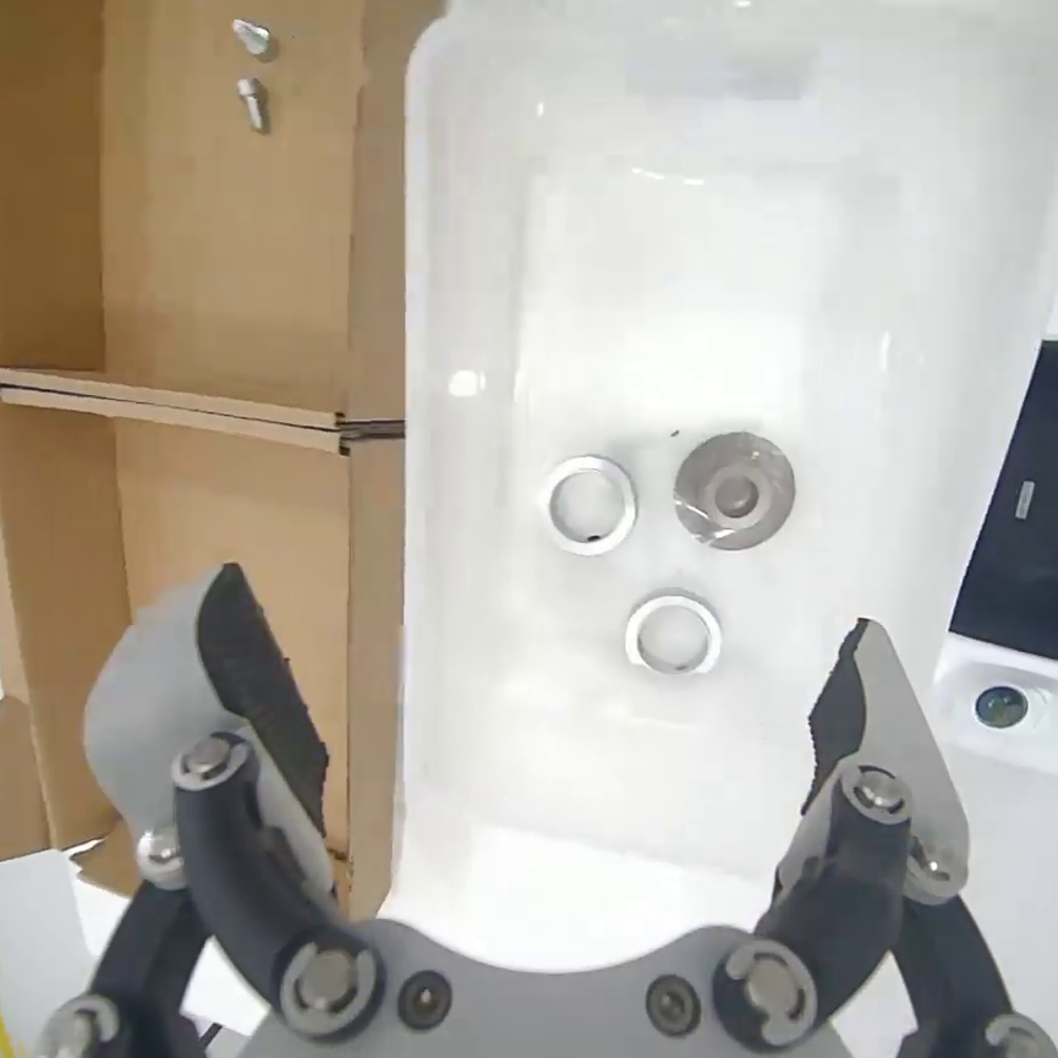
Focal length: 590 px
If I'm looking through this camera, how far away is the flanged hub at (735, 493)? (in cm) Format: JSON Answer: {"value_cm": 26.5}
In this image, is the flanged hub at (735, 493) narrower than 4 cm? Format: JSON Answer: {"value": false}
